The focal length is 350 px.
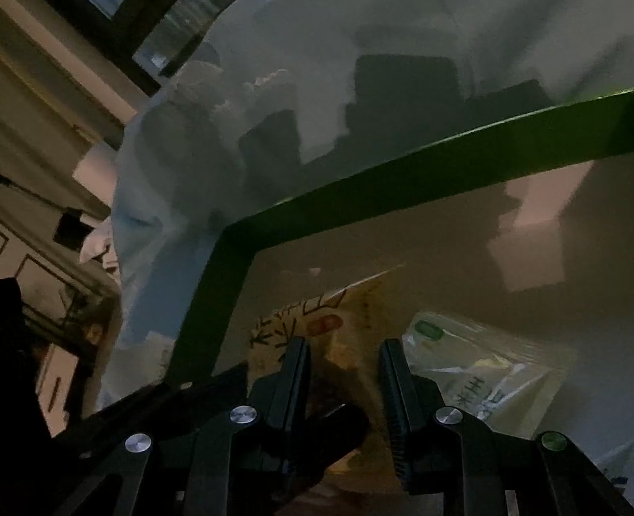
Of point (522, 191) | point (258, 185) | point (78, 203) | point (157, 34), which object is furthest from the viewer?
point (78, 203)

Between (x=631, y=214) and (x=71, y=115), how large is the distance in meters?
1.423

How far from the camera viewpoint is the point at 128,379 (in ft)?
0.781

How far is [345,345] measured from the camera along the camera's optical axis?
0.115 metres

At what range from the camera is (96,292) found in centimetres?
216.4

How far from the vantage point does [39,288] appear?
1.865 meters

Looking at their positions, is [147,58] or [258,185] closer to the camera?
[258,185]

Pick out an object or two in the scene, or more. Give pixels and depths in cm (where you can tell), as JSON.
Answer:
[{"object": "yellow packet", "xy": [322, 318], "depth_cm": 12.3}, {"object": "pale green packet", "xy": [489, 371]}]

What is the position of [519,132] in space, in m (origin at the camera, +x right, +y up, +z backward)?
(0.088, 0.055, -0.131)

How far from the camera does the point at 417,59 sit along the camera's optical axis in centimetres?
26.1

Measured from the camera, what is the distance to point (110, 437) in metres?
0.117

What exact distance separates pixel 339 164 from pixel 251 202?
12.9 cm

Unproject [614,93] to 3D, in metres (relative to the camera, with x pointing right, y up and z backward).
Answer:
(0.120, 0.068, -0.095)

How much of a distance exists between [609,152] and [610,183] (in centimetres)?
1.4

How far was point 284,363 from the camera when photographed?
0.334ft

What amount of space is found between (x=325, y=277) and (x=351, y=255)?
22 mm

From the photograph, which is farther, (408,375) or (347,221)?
(347,221)

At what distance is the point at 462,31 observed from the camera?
0.749ft
